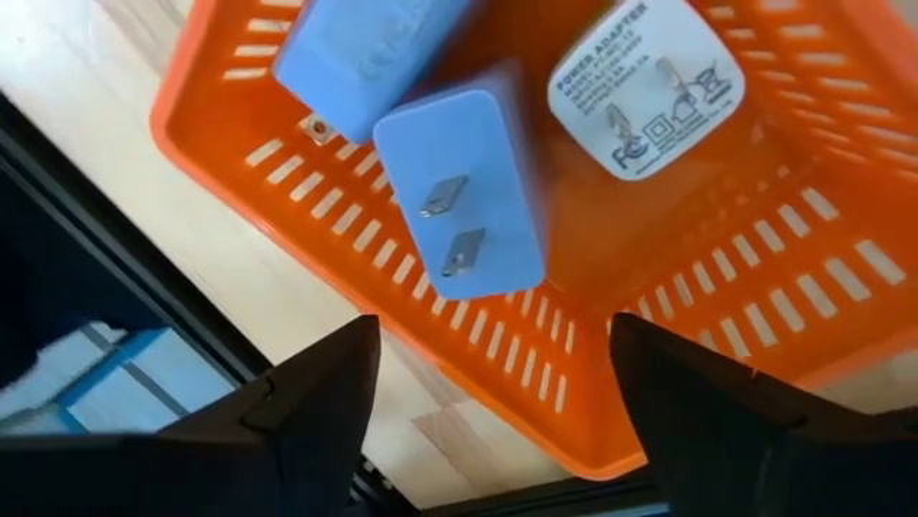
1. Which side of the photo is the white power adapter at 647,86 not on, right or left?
left
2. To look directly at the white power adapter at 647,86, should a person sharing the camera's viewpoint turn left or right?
right
